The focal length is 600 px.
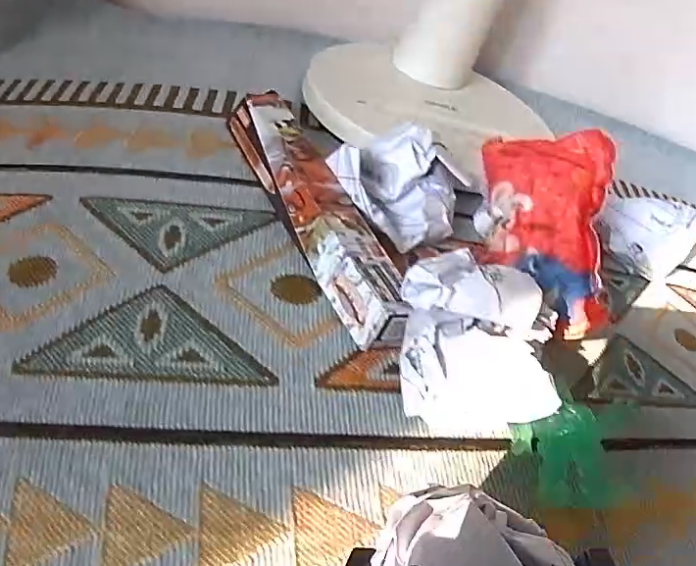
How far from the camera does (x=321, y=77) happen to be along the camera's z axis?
321mm

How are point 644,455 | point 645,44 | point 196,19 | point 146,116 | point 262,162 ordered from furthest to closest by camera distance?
point 645,44 > point 196,19 > point 146,116 > point 262,162 > point 644,455

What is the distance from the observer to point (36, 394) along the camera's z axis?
0.162 meters

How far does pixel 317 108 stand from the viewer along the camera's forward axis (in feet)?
1.003

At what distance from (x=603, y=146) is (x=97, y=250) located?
0.629ft

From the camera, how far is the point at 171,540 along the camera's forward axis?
14.1cm

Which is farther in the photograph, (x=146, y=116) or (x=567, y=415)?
(x=146, y=116)

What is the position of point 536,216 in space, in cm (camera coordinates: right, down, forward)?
(6.8, -2.6, 21.5)

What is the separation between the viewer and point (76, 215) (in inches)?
8.68

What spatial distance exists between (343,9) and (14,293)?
0.983ft

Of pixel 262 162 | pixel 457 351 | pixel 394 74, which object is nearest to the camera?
pixel 457 351

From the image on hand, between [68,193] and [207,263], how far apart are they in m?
0.072

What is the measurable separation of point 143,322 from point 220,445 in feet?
0.171

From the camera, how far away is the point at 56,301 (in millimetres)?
188

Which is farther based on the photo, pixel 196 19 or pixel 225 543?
pixel 196 19

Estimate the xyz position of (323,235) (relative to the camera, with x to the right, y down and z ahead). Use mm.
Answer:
(-9, -17, 222)

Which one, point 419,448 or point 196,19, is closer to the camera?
point 419,448

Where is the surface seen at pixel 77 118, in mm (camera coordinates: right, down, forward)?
(-134, -85, 269)

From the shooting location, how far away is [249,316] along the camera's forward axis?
20.4 cm

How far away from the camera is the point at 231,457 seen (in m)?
0.164

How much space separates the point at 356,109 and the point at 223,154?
7.5 cm

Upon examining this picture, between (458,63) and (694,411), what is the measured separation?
24.2cm

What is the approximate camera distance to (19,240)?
20.4 centimetres
